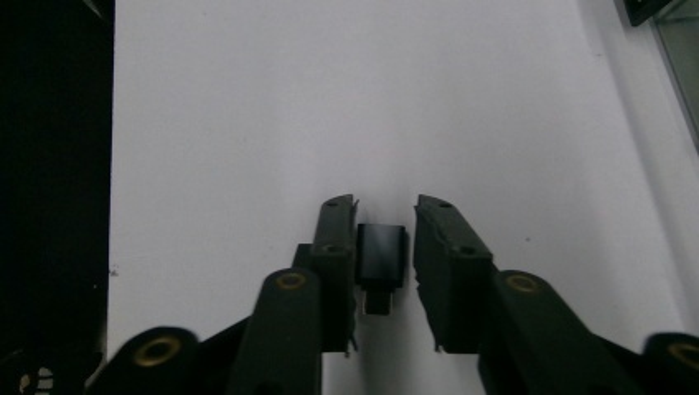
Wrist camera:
Input: depth of the small black block located at x=379, y=255
Measure in cm. A rough figure will do. Digits only.
Output: 10
Input: From this vantage point, how far off is pixel x=253, y=257 (cm)? A rough figure will do. Digits only.
Output: 11
Input: From where this photo was taken, how far away is pixel x=337, y=20 (cm)? A rough figure will do. Digits only.
Output: 13
Input: how far is it pixel x=656, y=204 to the small black block located at x=379, y=255
Measure in cm. A rough figure will do. Digits only.
Output: 9
Input: Looking at this photo, what's the depth of pixel x=167, y=22 (cm)? A rough figure will do. Digits only.
Output: 13
